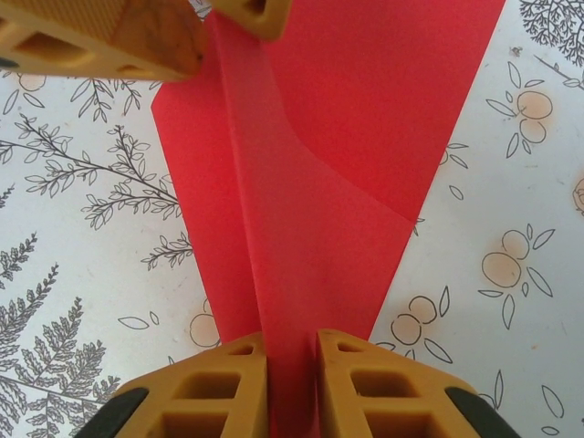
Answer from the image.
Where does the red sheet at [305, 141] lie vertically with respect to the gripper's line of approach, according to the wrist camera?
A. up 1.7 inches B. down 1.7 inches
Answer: A
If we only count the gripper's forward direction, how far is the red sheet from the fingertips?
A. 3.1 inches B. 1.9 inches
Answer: B
